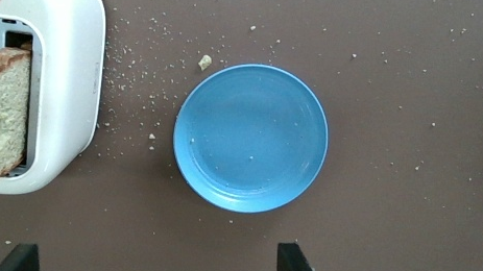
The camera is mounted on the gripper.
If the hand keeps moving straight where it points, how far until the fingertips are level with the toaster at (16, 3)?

around 20.3cm

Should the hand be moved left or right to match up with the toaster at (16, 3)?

left

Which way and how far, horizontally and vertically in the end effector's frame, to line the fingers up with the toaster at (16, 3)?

left by 13.9cm, up by 13.0cm

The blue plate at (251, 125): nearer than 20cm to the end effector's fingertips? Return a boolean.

false

